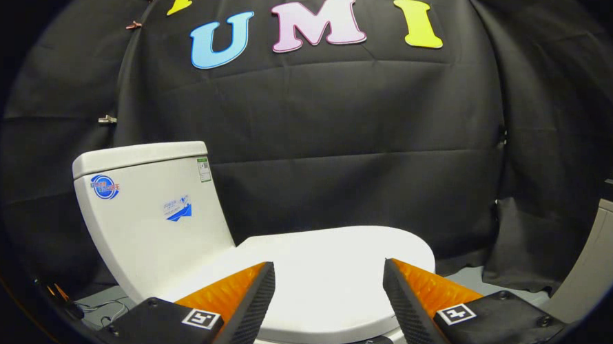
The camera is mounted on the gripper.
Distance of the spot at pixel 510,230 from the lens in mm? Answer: 577
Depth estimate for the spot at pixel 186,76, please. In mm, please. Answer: 806
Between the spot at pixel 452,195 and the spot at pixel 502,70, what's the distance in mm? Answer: 652
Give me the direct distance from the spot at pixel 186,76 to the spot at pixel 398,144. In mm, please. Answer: 932
